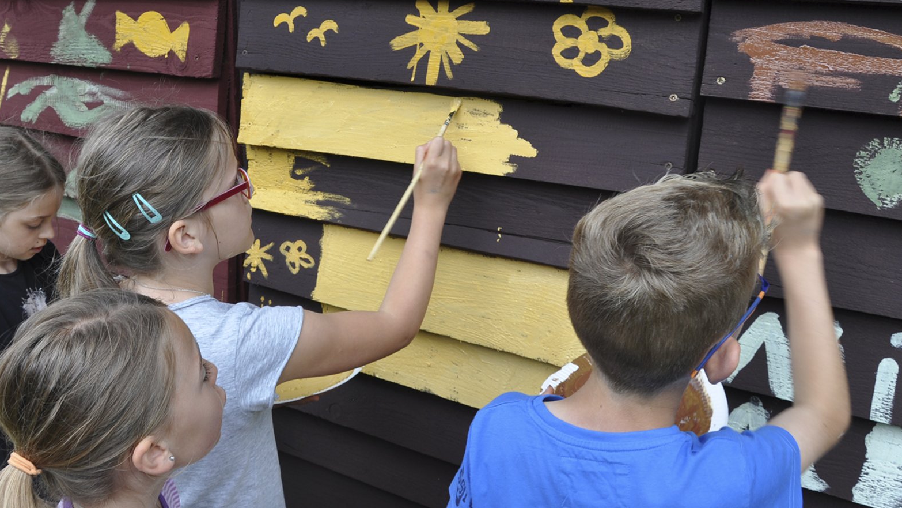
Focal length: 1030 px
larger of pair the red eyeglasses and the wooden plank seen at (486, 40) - the wooden plank
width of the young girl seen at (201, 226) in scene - 362 mm
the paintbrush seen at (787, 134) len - 203 mm
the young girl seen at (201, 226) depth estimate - 1119 mm
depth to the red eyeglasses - 1130 mm
